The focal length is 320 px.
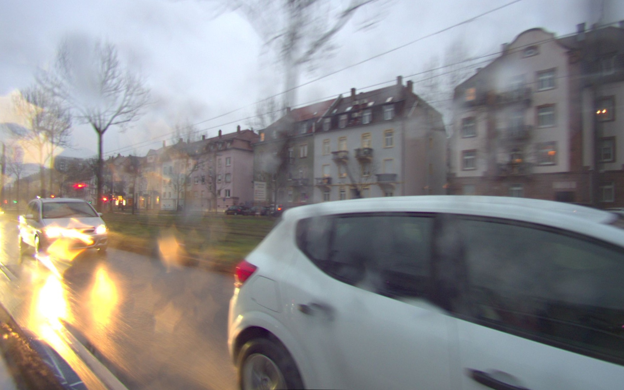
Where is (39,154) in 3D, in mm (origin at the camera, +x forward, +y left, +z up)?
(24652, 20317, 2930)

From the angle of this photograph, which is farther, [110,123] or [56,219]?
[110,123]

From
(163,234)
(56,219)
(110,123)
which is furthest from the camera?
(110,123)

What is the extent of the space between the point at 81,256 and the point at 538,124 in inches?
1422

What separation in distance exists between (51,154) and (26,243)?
50.0 feet

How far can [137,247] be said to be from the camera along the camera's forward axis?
385 inches

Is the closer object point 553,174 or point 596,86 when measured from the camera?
point 596,86

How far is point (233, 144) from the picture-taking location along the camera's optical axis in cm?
6268

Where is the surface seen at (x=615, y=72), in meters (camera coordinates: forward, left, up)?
(3.47, -3.30, 1.26)

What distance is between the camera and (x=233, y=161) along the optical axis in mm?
62430

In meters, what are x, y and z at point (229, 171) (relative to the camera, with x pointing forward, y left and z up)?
(63.17, 15.14, 4.19)

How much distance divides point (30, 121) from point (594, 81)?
99.6ft

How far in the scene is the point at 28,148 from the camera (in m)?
25.4

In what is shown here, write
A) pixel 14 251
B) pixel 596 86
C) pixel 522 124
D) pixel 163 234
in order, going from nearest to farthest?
pixel 596 86
pixel 14 251
pixel 163 234
pixel 522 124

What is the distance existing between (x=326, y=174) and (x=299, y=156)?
234 inches

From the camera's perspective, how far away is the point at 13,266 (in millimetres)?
7372

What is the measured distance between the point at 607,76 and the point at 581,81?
236mm

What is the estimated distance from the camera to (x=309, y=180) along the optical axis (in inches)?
1939

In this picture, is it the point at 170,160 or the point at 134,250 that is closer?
the point at 134,250

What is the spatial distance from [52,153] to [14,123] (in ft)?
15.2

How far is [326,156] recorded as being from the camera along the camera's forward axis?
47.2m

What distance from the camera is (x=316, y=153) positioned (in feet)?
159

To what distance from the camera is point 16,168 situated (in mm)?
31745
